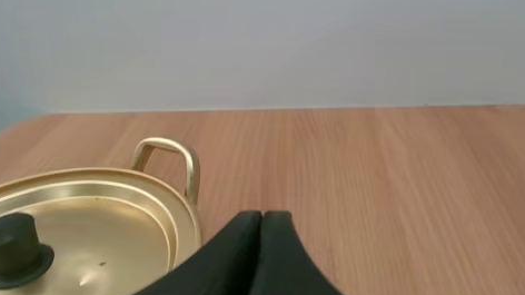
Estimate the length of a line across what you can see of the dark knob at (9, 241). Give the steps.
True size ≈ 3.2 cm
Edge pixels: (1, 217), (25, 283)
Size in the image = √((25 - 1)² + (283 - 217)²) = 70 px
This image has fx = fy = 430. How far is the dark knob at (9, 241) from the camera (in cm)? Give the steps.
Depth = focal length × true size / size in the image = 430 × 3.2 / 70 = 19.7 cm
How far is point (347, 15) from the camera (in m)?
0.456
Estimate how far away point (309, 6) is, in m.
0.452
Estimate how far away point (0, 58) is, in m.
0.482
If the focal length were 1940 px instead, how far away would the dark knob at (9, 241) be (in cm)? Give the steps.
Depth = focal length × true size / size in the image = 1940 × 3.2 / 70 = 88.7 cm
